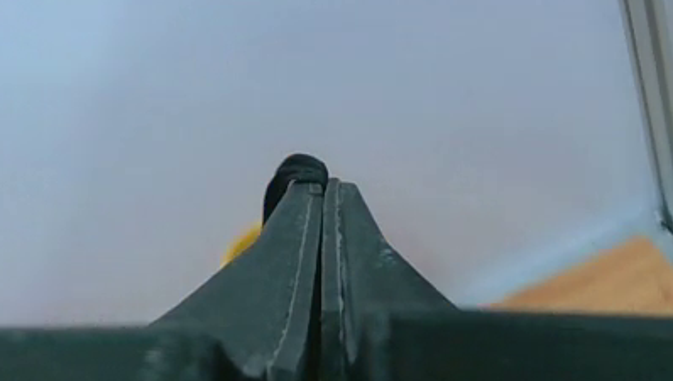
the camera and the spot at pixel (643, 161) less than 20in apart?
No.

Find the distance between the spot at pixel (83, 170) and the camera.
About 26.8in.

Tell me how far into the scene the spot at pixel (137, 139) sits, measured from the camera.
About 26.6in.

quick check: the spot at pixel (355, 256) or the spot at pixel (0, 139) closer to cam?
The spot at pixel (355, 256).

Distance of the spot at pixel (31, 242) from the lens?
About 28.0in.

